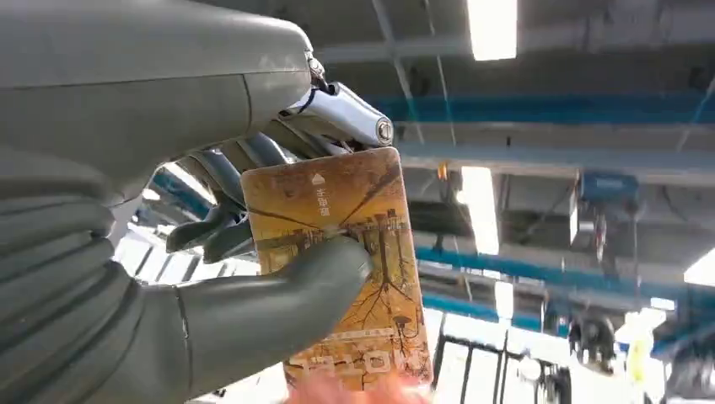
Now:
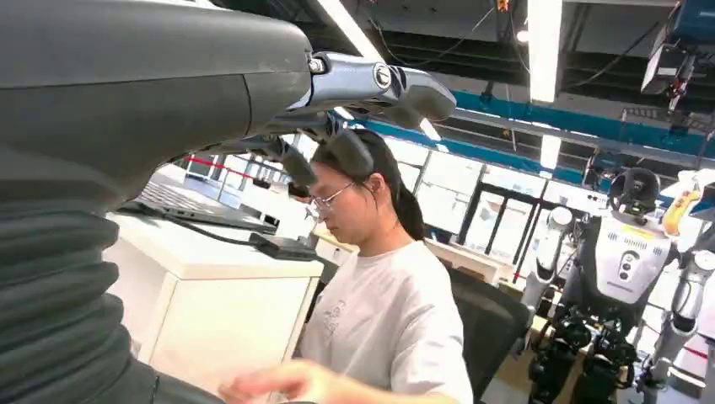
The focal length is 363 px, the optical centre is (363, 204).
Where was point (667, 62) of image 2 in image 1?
[584, 218]
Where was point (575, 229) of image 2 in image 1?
[546, 383]
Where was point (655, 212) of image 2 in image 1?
[617, 357]
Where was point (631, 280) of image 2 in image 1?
out of view
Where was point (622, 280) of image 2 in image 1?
out of view
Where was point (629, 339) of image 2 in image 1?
out of view
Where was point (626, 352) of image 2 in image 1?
out of view
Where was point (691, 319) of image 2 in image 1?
out of view
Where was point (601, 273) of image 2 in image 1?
out of view
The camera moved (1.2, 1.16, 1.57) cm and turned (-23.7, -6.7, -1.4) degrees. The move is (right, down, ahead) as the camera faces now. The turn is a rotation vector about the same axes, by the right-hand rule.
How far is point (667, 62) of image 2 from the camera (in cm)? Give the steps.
Match in image 1: (584, 218)
Lens distortion: small
Without the rotation = (584, 218) rotated by (23.7, 6.7, 1.4) degrees = (669, 62)
Disparity in x = 669 − 667 = 2 px, too small to triangulate
Depth ≈ 138.7 cm
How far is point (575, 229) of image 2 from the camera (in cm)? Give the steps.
Match in image 1: (546, 383)
Lens distortion: small
Without the rotation = (546, 383) rotated by (23.7, 6.7, 1.4) degrees = (576, 230)
Disparity in x = 576 − 575 = 1 px, too small to triangulate
Depth ≈ 151.9 cm
